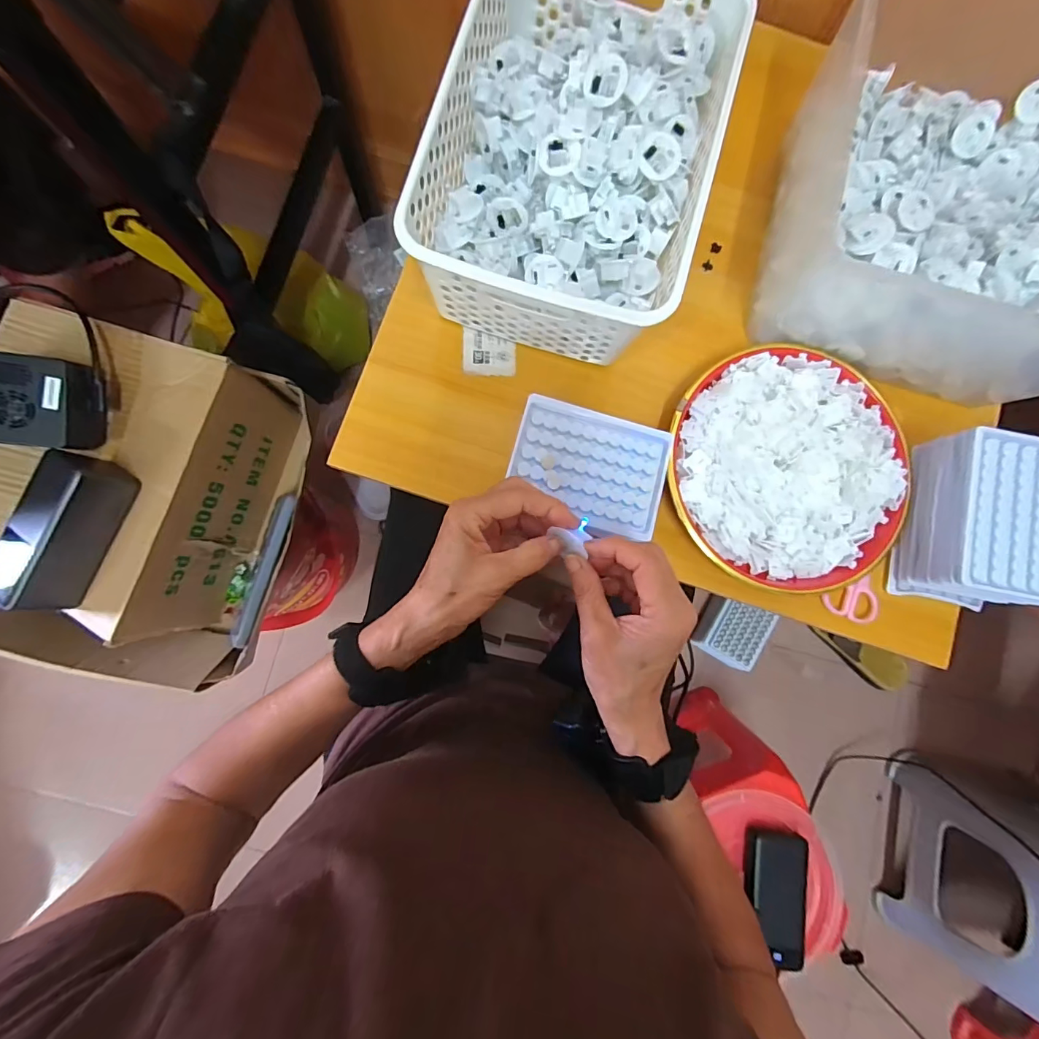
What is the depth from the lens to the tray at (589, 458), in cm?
39.7
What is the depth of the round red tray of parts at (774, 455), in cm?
41.2
